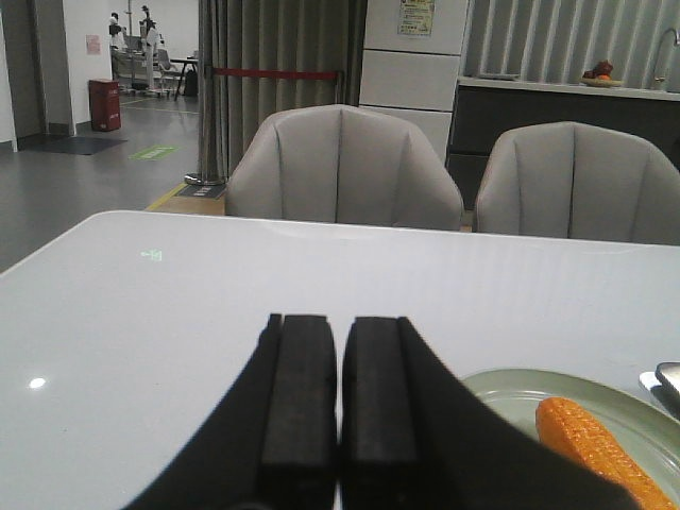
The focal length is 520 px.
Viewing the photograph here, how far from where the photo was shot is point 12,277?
1.964 feet

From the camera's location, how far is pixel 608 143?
1.167 metres

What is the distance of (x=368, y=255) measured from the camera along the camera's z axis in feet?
2.468

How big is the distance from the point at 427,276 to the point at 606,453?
37.4 centimetres

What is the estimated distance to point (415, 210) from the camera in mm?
1096

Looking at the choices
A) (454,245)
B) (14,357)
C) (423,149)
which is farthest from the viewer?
(423,149)

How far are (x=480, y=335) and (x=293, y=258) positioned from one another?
0.280 metres

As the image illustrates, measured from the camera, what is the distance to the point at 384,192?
113.2 centimetres

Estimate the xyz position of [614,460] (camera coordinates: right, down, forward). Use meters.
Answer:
(0.169, 0.141, 0.324)

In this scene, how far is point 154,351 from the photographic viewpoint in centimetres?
48.2

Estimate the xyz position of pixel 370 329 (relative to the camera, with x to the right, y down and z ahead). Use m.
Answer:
(0.006, 0.020, 0.108)

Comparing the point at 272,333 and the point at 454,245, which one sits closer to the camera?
the point at 272,333

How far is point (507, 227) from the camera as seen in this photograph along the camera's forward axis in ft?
3.670

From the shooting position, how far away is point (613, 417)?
1.359ft

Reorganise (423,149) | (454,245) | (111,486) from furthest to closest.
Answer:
(423,149), (454,245), (111,486)

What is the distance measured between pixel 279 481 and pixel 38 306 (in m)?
0.565

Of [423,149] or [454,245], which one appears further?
[423,149]

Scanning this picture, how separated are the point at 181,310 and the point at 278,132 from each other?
622 mm

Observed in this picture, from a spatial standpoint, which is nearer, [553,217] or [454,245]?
[454,245]

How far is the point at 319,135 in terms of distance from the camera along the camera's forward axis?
1132mm

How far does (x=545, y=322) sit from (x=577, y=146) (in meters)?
0.728

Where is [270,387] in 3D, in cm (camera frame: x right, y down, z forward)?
(-1.2, 2.6, 8.7)

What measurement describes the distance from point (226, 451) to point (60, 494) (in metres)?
0.327
